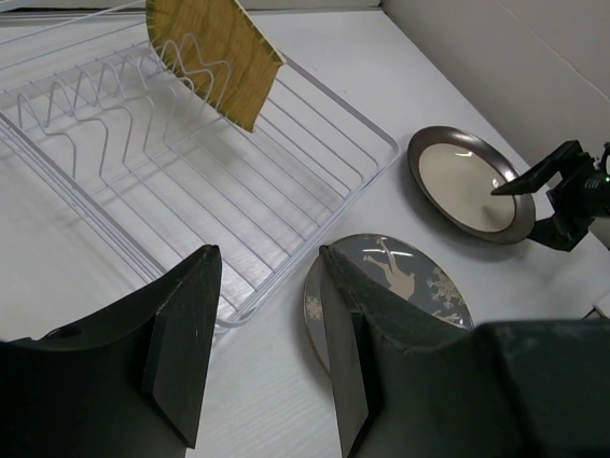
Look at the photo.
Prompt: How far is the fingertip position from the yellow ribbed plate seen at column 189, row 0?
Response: 42.4 centimetres

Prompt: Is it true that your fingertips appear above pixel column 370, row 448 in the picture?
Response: yes

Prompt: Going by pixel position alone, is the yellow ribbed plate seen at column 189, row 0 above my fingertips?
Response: yes

